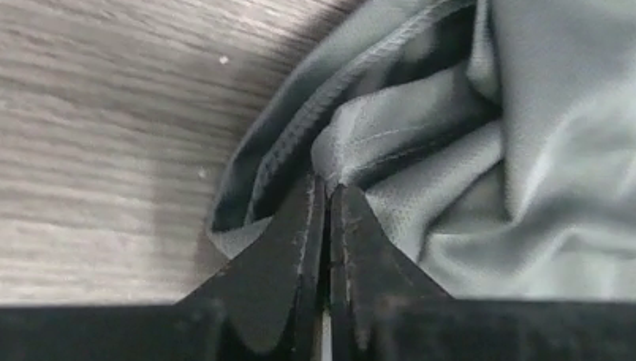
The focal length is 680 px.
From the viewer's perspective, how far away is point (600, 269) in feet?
0.87

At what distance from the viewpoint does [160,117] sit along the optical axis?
0.17 meters

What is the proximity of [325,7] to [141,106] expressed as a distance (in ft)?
0.17

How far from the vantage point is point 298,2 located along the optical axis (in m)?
0.17

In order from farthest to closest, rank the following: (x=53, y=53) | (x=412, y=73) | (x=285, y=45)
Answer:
(x=412, y=73)
(x=285, y=45)
(x=53, y=53)

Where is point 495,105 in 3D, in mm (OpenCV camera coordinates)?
(55, -23, 209)

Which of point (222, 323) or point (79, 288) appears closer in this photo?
point (222, 323)

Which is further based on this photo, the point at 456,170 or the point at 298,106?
the point at 456,170

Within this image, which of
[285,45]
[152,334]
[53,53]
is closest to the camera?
[152,334]

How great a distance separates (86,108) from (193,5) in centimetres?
3.4

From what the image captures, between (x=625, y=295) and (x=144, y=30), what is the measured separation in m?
0.23

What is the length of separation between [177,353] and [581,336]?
19mm

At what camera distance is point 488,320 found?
3.4 cm

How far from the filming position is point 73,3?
14.5 centimetres

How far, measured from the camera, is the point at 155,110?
164mm

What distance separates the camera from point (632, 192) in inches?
10.25

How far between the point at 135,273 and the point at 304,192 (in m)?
0.07

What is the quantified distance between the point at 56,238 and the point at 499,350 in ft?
0.49

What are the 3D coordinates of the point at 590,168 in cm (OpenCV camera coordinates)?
(9.7, -0.5, 24.1)

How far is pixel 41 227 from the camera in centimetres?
16.3

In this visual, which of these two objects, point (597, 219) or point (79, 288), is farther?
point (597, 219)

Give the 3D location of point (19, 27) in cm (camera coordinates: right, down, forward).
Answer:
(-6.3, -3.2, 14.2)

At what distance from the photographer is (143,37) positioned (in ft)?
0.51
